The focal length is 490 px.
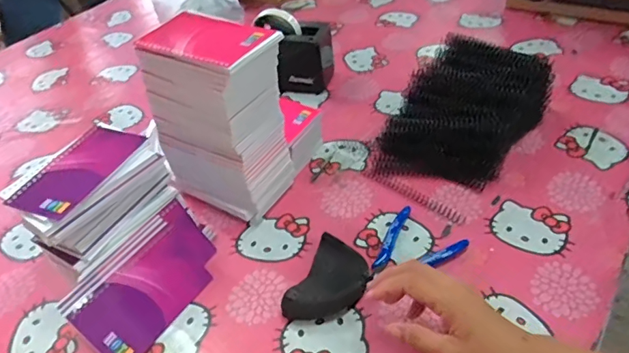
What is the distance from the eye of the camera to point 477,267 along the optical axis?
51.7 centimetres

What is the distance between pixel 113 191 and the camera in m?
0.50

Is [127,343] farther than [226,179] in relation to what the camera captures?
No

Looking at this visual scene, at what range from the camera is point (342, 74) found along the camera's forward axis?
0.84m

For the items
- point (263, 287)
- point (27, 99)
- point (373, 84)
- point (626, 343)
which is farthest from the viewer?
point (626, 343)

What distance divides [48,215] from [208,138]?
171 millimetres

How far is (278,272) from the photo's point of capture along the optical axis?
0.55m

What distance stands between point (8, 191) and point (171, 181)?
0.650ft

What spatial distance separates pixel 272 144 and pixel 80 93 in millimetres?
521

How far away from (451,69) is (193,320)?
1.521 feet

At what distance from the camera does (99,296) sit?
469 mm

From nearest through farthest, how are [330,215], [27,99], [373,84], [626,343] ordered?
[330,215]
[373,84]
[27,99]
[626,343]

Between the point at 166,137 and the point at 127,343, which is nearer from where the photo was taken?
the point at 127,343

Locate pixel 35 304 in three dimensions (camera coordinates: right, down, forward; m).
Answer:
(-0.308, 0.141, 0.544)

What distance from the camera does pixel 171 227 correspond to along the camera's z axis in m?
0.52

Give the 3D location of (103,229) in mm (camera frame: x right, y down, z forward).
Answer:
(-213, 54, 498)

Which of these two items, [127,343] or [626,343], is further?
[626,343]

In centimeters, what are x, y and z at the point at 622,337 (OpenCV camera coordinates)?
(81.9, 42.9, 131.1)

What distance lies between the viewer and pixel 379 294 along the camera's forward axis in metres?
0.41

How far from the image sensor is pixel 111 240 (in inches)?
19.92

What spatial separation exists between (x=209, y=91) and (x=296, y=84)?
0.33 m

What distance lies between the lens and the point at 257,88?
0.51 metres

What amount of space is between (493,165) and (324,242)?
0.23 metres
